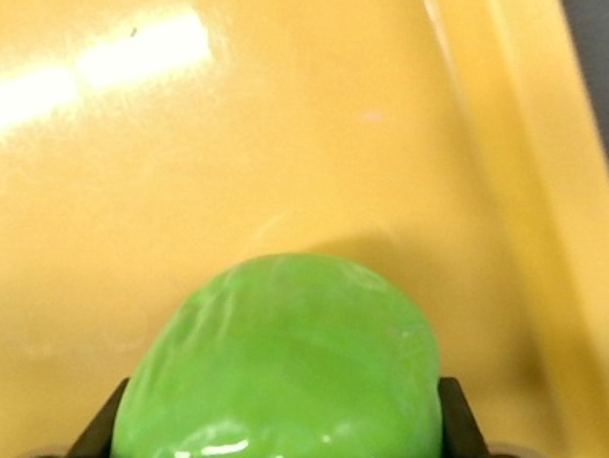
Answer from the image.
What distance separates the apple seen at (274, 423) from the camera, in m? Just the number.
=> 0.108
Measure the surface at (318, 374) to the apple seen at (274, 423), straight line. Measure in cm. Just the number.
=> 1.2
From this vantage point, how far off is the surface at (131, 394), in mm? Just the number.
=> 123
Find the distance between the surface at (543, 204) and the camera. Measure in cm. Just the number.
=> 14.4
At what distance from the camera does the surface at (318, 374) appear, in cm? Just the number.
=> 11.4
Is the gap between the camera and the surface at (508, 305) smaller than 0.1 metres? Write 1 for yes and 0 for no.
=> 0
